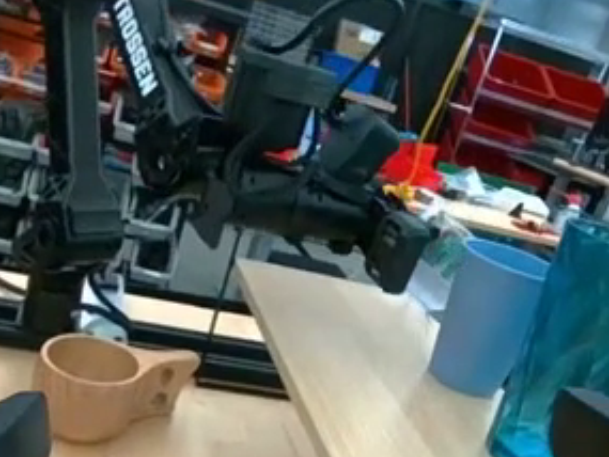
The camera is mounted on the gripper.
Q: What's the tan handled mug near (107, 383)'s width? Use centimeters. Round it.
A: It measures about 8 centimeters.
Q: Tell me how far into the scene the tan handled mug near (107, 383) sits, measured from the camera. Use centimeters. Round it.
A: Roughly 56 centimeters.
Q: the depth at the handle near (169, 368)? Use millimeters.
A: About 631 millimeters from the camera.
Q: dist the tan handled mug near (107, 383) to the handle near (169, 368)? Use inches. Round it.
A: Looks like 3 inches.
